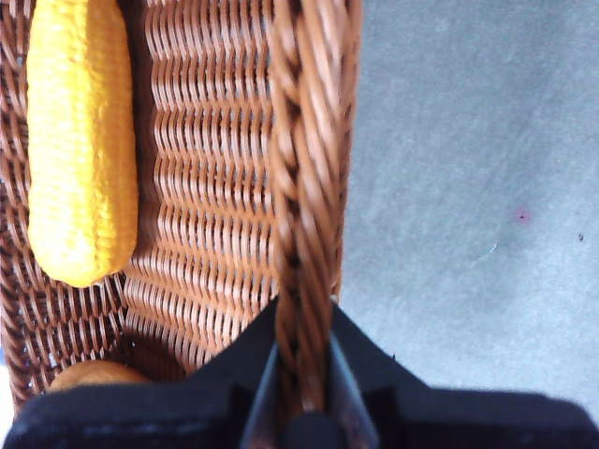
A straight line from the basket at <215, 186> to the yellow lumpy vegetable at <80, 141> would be 6.1 centimetres long.
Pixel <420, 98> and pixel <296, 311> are 24.1 centimetres apart.
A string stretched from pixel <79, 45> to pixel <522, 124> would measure 26.2 centimetres.
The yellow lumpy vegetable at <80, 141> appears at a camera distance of 18.4 centimetres.
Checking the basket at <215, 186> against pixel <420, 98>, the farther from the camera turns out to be pixel <420, 98>.
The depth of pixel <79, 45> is 18.0 centimetres.
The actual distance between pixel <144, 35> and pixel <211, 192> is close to 8.1 centimetres.
